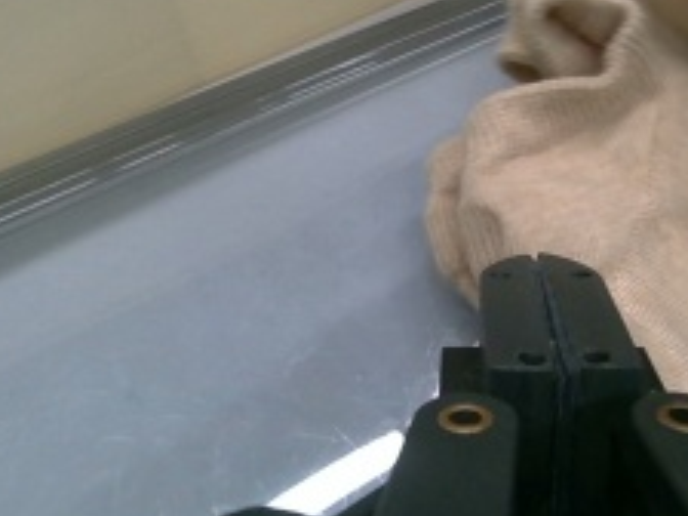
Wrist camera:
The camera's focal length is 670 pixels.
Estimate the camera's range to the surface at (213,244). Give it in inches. 5.8 in or so.
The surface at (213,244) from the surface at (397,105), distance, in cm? My estimate is 5.6 cm.
